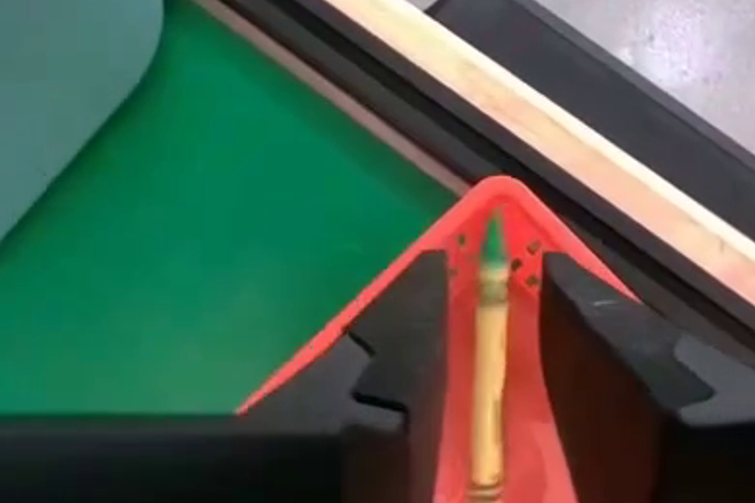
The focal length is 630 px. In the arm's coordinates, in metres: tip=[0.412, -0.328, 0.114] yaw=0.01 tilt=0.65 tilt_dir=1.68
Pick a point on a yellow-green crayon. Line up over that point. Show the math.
Yellow-green crayon: at (494, 264)
Spot straight below the gripper: (497, 324)
Gap right in the picture: about -0.001 m
Gap up in the picture: about 0.012 m
Picture right, in the arm's axes = (cos(yaw), sin(yaw)) = (cos(0.01), sin(0.01)) = (1.000, 0.010)
Picture up, in the arm's axes = (-sin(yaw), cos(yaw)) = (-0.010, 1.000)
Move = gap right * picture right + gap up * picture up = -0.001 * (1.000, 0.010) + 0.012 * (-0.010, 1.000) = (-0.001, 0.012) m
Target = tip + move = (0.412, -0.328) + (-0.001, 0.012) = (0.411, -0.316) m
Distance to move = sqrt((-0.001)^2 + 0.012^2) = 0.012 m
Already lined up (within 0.02 m)? 0.012 < 0.02, so yes
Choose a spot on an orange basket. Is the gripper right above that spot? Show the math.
Orange basket: at (529, 233)
Spot straight below the gripper: (497, 324)
Gap right in the picture: about 0.008 m
Gap up in the picture: about 0.020 m
Picture right, in the arm's axes = (cos(yaw), sin(yaw)) = (cos(0.01), sin(0.01)) = (1.000, 0.010)
Picture up, in the arm's axes = (-sin(yaw), cos(yaw)) = (-0.010, 1.000)
Move = gap right * picture right + gap up * picture up = 0.008 * (1.000, 0.010) + 0.020 * (-0.010, 1.000) = (0.008, 0.020) m
Target = tip + move = (0.412, -0.328) + (0.008, 0.020) = (0.420, -0.308) m
Distance to move = sqrt(0.008^2 + 0.020^2) = 0.022 m
Lined up (within 0.02 m)? 0.022 >= 0.02, so no
